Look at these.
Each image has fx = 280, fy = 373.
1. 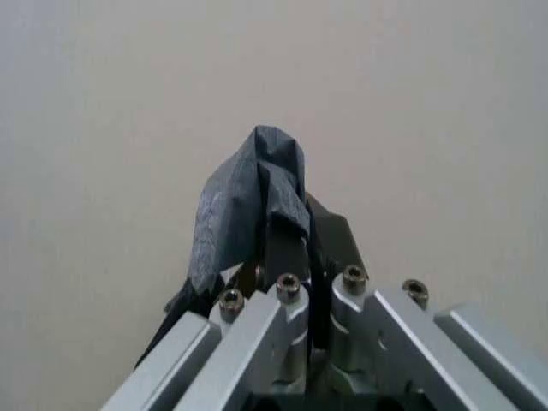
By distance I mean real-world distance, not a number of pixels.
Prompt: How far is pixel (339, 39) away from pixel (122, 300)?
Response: 15.1 in

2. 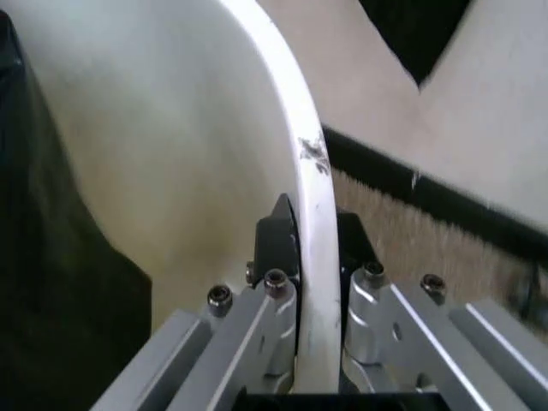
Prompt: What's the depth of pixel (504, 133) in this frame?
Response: 9.4 in

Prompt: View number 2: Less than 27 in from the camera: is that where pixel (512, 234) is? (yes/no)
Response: yes

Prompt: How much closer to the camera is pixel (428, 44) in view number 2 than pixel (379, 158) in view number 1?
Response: 6.2 in

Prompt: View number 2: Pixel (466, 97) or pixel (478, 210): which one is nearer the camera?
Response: pixel (466, 97)

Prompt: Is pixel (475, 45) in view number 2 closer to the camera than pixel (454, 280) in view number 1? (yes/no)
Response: yes

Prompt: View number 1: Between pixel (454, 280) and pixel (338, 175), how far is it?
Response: 5.9 in

